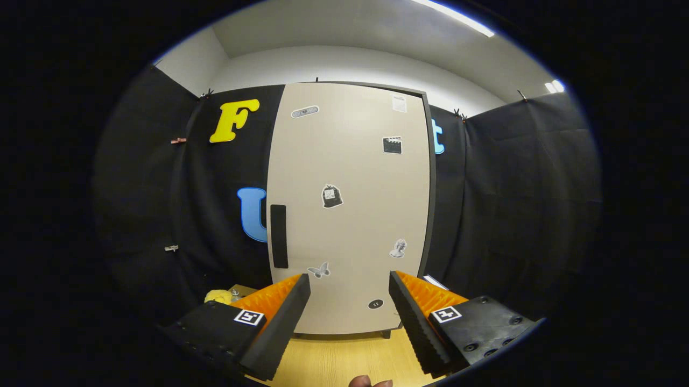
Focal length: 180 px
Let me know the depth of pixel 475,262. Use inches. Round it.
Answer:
About 33 inches.
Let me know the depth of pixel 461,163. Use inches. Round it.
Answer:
About 38 inches.
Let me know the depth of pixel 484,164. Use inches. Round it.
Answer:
About 33 inches.
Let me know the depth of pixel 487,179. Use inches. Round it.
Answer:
About 32 inches.
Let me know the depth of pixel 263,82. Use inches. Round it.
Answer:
About 29 inches.
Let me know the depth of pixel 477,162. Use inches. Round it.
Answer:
About 35 inches.
